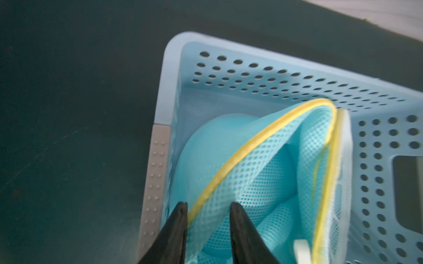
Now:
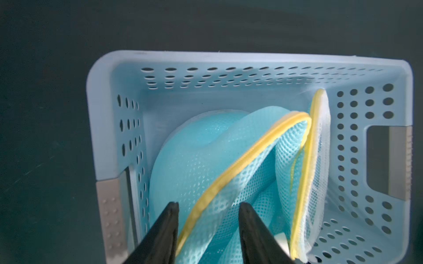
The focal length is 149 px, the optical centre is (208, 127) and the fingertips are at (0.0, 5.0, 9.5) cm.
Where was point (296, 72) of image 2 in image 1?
[322, 87]
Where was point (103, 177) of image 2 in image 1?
[160, 122]
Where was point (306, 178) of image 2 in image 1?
[330, 177]
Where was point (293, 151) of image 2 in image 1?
[317, 148]
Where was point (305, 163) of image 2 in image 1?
[329, 162]
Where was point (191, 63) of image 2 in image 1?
[240, 53]
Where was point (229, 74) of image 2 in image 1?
[264, 76]
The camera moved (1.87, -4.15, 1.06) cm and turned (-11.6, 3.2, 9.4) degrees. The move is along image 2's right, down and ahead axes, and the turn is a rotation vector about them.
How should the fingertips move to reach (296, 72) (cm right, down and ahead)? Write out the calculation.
Same point in image 1: (322, 87)
Lens distortion: small
Without the rotation = (322, 87) rotated by (11.6, -3.2, -9.4) degrees = (308, 36)
Shift in y = 36 - 72 = -36 px
Pixels from centre = 36 - 127 = -91 px
Depth = (focal length * move down - pixels from centre * move ahead) / shift = (149 * (-4.15) - (-91) * 1.06) / (-36) = (-618.35 - (-96.46)) / (-36) = -521.89 / (-36) = 14.5 cm
Right of the camera ~ 8.6 cm
Down from the camera ~ -5.0 cm
Offset = (right, down, depth) - fingertips = (8.6, -5.0, 14.5) - (0.0, 5.0, 9.5) = (8.6, -10.0, 5.0) cm
Would the fingertips close on that exact spot? no
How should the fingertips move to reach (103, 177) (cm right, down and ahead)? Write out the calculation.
Same point in image 1: (160, 122)
Lens distortion: small
Without the rotation = (160, 122) rotated by (11.6, -3.2, -9.4) degrees = (147, 100)
Shift in y = 100 - 177 = -77 px
Pixels from centre = 100 - 127 = -27 px
Depth = (focal length * move down - pixels from centre * move ahead) / shift = (149 * (-4.15) - (-27) * 1.06) / (-77) = (-618.35 - (-28.62)) / (-77) = -589.73 / (-77) = 7.7 cm
Right of the camera ~ -5.4 cm
Down from the camera ~ 2.4 cm
Offset = (right, down, depth) - fingertips = (-5.4, 2.4, 7.7) - (0.0, 5.0, 9.5) = (-5.4, -2.6, -1.8) cm
Would the fingertips close on that exact spot? no
